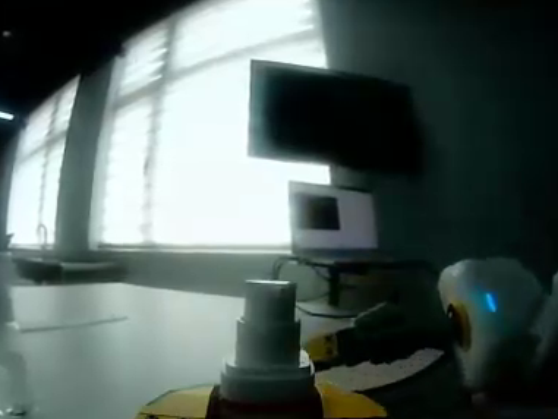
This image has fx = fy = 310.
Question: Which object, the laptop at x=333, y=223 or the spot at x=119, y=384, has more distance to the camera?
Answer: the laptop at x=333, y=223

Question: How far is the monitor at x=334, y=116 from where the picture was taken?
Answer: 1.02 metres

Question: Could you estimate how far the spot at x=268, y=261 is from the camera?
Answer: 1.36 metres

Question: what is the distance from camera to the spot at x=157, y=88 minus the distance to the spot at x=346, y=399
Answer: 1.91 metres

Question: What is the depth value of the spot at x=3, y=110?
Answer: 2.63 metres

Question: So how far away from us is the spot at x=262, y=227 in this picture?
Answer: 1.48 metres

